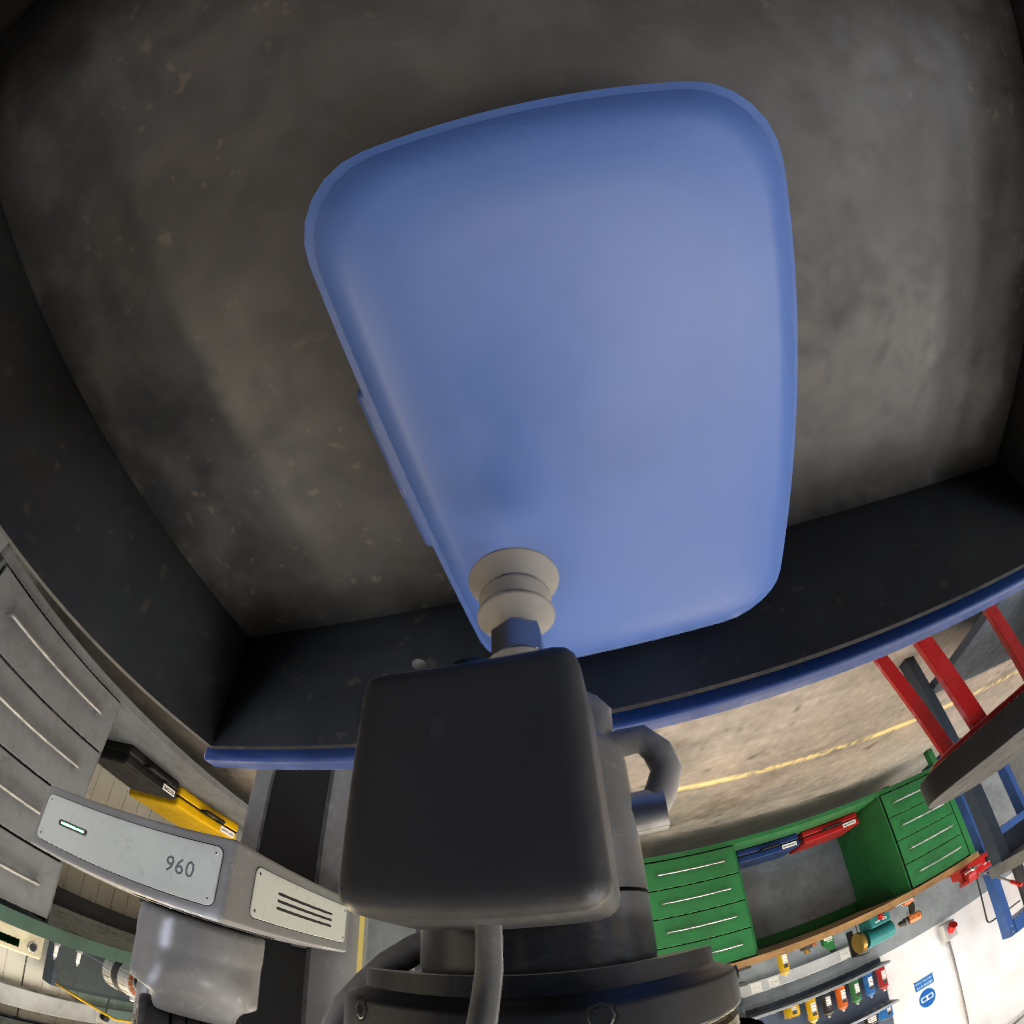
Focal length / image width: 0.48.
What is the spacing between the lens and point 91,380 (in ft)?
0.611

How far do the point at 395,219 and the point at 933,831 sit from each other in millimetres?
3635

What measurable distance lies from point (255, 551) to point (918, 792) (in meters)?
3.616

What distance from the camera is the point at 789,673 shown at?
197mm

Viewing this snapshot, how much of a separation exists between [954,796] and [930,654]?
261 mm

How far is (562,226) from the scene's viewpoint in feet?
0.344

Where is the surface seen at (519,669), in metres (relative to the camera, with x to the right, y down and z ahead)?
(0.001, 0.021, 0.063)

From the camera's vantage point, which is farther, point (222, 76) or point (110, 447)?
point (110, 447)

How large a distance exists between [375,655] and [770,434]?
23.2 cm

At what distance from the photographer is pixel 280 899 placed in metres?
0.337

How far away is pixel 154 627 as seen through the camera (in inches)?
8.69

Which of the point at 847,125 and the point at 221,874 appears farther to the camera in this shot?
the point at 221,874

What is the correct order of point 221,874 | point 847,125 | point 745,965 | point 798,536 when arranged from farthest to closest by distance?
1. point 745,965
2. point 221,874
3. point 798,536
4. point 847,125

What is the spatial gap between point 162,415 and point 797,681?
33.8 cm

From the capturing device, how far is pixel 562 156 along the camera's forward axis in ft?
0.309

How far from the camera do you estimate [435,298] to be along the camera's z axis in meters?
0.115

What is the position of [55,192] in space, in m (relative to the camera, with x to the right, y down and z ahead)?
(-0.218, -0.153, 0.124)

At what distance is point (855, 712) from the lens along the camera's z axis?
4.968 feet

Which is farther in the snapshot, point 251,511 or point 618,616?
point 251,511

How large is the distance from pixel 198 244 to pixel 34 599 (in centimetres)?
120.1

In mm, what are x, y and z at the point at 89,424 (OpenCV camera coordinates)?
(-230, -48, 195)

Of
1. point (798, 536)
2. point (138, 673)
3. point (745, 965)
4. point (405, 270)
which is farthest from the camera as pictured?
point (745, 965)

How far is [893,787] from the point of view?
6.742 feet
